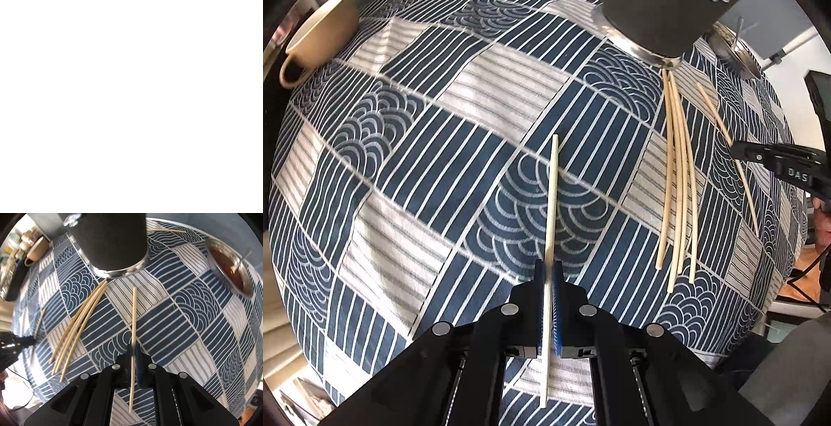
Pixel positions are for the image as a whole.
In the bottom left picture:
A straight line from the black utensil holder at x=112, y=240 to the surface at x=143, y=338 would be 12.9 centimetres long.
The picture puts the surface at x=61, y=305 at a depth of 15.1 centimetres.
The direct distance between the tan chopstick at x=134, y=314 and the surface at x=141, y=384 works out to 8.5 centimetres.
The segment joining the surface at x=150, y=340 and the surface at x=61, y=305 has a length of 16.2 centimetres.
